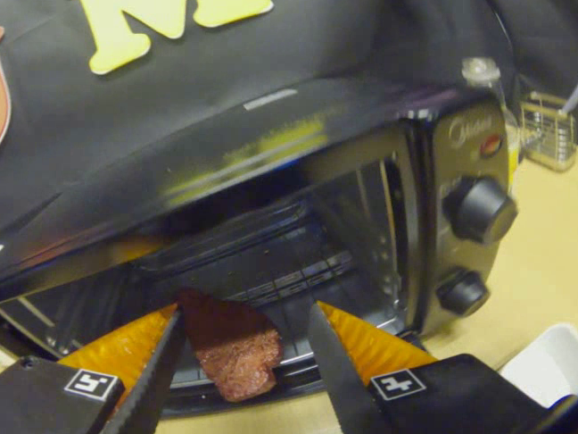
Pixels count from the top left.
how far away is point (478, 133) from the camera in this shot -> 10 centimeters.
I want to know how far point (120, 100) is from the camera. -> 39 centimeters.
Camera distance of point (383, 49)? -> 47 centimeters.
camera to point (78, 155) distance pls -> 40 centimeters.
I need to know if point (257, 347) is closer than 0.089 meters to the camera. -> No.
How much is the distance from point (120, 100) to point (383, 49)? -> 53 centimeters.
